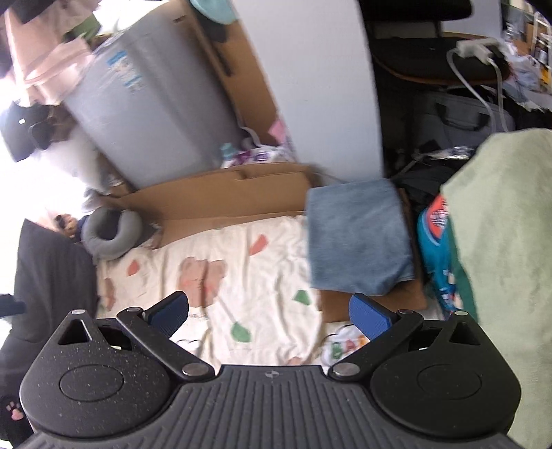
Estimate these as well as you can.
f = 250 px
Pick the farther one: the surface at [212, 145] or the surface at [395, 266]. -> the surface at [212, 145]
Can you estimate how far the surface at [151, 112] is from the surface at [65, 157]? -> 507 mm
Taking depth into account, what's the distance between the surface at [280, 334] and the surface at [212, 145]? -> 695 mm
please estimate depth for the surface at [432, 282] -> 590 mm
